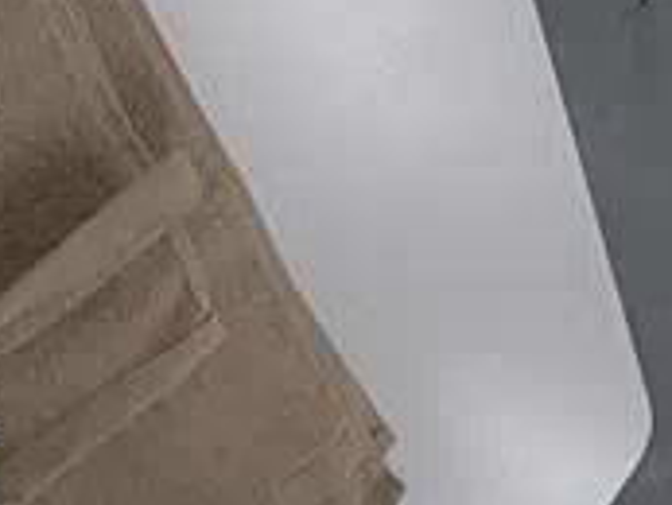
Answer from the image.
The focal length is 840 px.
The spot at 646,487 appears at a camera distance of 110.6 inches.
A straight line from the spot at 176,87 to the spot at 429,413 would be 10.9 inches long.
Relative to the camera, the spot at 149,429 sits at a depth of 14.7 inches.
